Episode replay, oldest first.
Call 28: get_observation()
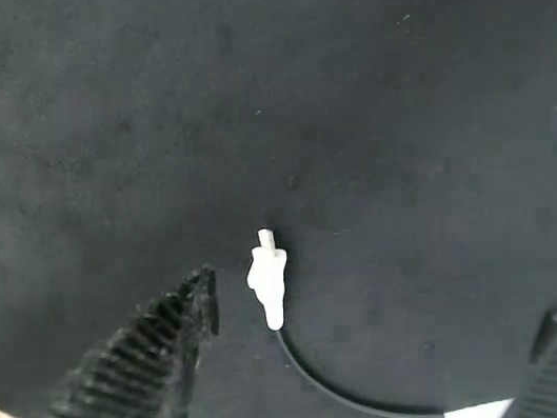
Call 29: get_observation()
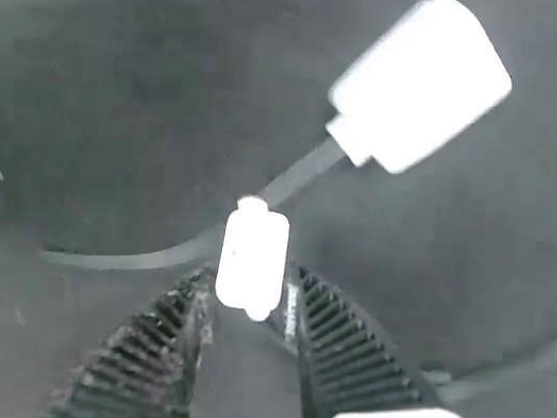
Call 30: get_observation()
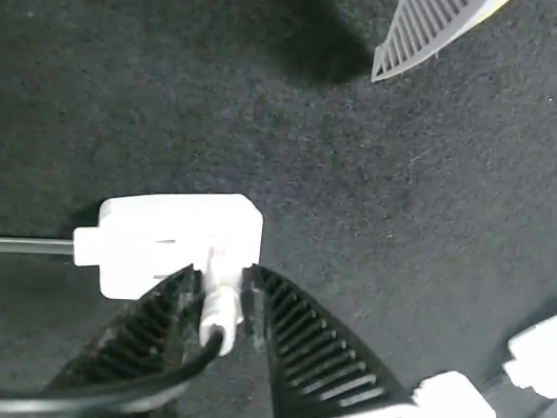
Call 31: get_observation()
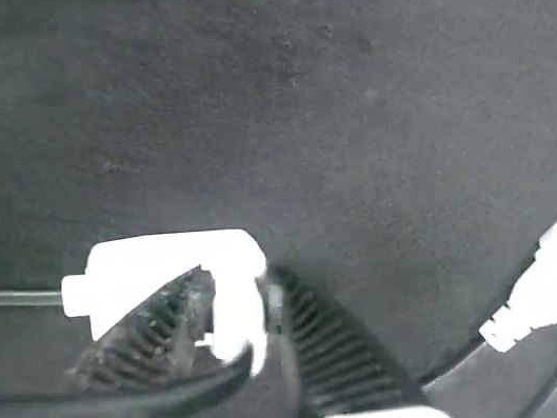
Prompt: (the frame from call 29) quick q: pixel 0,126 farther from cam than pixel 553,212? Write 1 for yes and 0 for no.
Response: 0

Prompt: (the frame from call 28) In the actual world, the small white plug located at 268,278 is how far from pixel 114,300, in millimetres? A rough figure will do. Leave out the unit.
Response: 76

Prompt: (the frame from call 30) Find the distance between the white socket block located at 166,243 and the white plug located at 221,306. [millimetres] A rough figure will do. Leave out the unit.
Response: 35

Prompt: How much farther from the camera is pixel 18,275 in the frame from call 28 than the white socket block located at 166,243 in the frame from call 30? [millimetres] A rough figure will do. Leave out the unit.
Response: 73

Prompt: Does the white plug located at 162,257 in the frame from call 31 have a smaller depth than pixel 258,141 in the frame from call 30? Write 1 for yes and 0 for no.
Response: 1

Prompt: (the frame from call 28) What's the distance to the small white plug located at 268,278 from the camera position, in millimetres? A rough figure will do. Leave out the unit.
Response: 213

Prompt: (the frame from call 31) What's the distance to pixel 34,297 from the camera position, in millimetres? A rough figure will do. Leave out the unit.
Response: 136

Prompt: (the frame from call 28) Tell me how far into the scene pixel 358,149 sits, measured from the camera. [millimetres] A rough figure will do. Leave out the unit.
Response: 209

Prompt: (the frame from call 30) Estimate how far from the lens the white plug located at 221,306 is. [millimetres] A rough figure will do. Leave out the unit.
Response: 120

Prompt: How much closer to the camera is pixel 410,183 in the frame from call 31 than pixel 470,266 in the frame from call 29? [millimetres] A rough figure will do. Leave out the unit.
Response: 56

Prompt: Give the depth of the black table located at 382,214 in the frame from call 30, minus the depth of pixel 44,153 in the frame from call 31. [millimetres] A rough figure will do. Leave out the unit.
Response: 62

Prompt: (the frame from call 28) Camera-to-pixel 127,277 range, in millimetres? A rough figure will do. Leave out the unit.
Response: 223

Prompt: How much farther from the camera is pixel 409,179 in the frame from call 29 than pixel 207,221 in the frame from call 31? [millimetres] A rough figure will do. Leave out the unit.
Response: 50

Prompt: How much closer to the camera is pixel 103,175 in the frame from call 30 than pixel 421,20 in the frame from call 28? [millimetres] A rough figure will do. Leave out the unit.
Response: 47

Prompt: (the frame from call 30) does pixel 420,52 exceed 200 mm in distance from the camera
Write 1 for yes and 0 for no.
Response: 0

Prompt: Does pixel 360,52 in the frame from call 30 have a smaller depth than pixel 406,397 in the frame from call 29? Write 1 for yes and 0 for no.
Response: 0

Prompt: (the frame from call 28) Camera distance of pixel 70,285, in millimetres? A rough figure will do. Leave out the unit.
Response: 222

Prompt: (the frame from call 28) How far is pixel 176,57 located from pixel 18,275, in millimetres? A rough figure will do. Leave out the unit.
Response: 124

